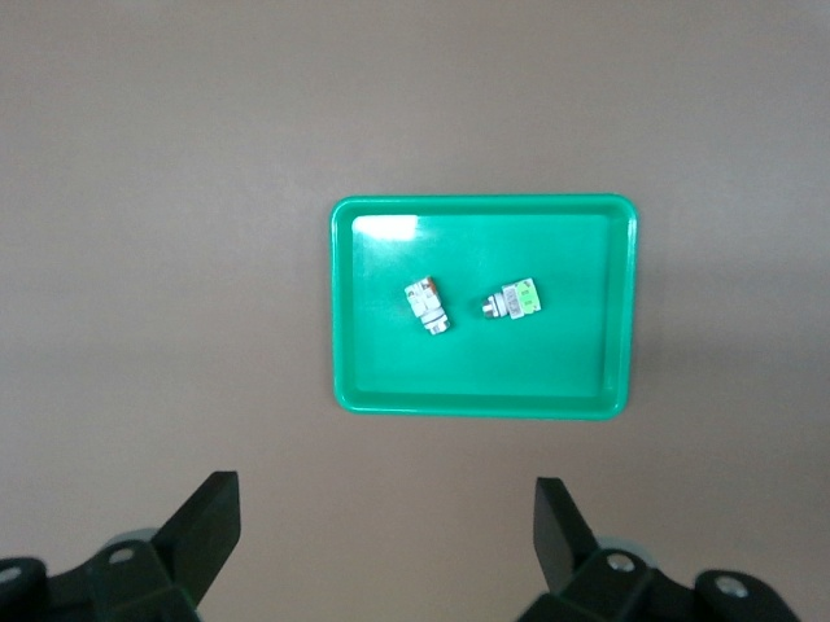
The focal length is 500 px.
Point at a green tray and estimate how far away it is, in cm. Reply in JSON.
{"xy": [554, 363], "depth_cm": 59.2}
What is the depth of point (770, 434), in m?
0.584
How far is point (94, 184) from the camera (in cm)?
60.6
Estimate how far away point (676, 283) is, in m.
0.568
